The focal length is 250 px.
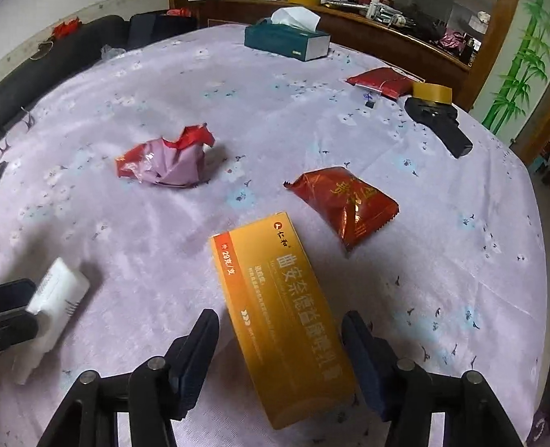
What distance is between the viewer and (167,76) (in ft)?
1.042

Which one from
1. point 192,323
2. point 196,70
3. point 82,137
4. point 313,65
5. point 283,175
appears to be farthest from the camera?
point 313,65

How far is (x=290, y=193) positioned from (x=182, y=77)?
0.915ft

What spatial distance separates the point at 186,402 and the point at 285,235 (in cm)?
9.9

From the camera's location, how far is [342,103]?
286mm

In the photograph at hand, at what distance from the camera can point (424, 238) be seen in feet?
0.567

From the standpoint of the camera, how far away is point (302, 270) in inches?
4.99

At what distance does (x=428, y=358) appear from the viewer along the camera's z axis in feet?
0.389

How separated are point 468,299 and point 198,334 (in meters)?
0.189

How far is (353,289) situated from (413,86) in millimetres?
384

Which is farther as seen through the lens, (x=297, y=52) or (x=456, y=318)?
(x=297, y=52)

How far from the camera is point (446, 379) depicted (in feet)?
0.196

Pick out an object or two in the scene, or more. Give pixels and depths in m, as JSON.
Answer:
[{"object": "red snack packet", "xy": [346, 204], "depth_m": 0.144}, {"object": "orange carton", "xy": [279, 317], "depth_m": 0.113}]

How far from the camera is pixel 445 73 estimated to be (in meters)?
0.477

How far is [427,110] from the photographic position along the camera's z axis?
279 mm

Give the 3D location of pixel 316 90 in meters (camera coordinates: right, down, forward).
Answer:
(0.055, -0.182, 0.302)

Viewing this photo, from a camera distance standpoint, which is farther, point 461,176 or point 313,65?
point 313,65

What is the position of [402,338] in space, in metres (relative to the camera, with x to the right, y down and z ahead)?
(0.079, 0.069, 0.127)
